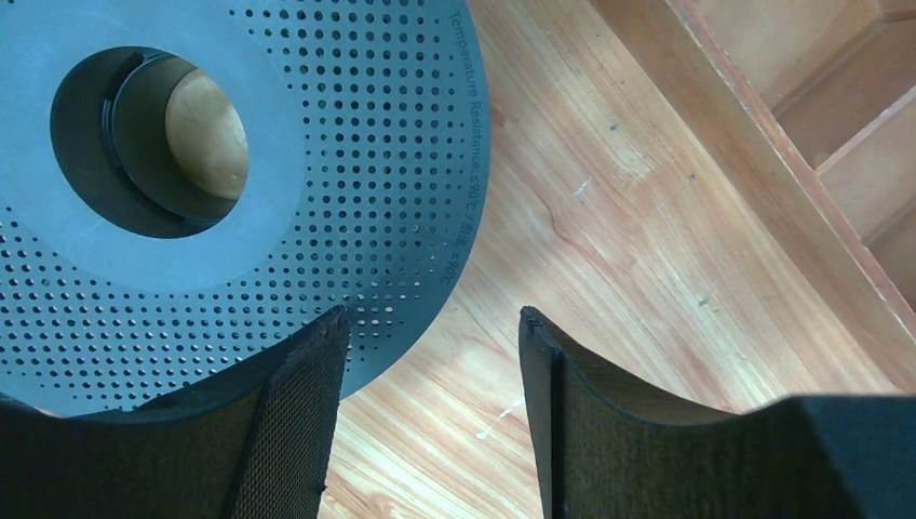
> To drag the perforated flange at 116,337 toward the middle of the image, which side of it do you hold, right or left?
right
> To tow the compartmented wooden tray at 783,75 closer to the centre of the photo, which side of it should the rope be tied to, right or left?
left
